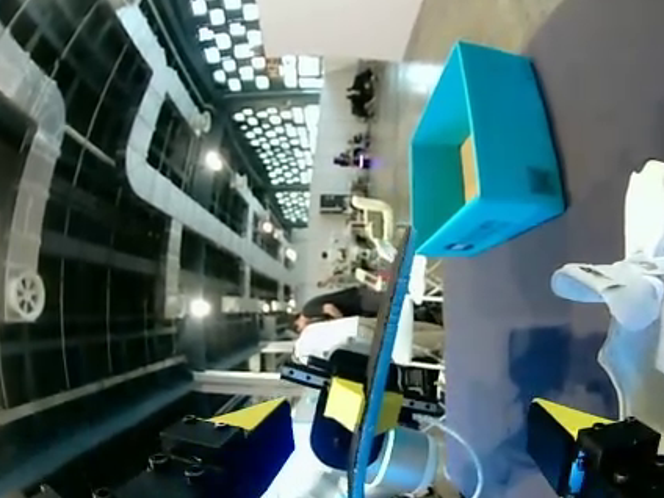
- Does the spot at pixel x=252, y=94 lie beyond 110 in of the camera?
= Yes
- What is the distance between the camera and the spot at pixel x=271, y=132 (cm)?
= 758.2
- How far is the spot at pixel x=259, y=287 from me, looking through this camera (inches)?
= 310.0
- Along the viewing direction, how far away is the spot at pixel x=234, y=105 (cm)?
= 732.6
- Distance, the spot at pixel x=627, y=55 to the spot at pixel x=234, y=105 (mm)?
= 8311
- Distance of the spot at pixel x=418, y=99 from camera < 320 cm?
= No
